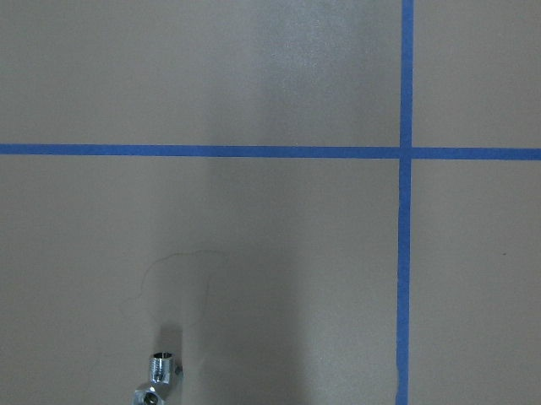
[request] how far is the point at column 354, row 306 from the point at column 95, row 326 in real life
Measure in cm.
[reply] about 23.4 cm
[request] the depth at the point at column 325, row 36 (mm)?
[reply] about 347 mm
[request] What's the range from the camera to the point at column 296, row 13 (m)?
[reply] about 0.350 m
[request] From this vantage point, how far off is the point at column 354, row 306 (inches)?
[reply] about 13.2 in
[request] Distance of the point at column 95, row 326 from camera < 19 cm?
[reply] nope
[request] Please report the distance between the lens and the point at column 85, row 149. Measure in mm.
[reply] about 363 mm
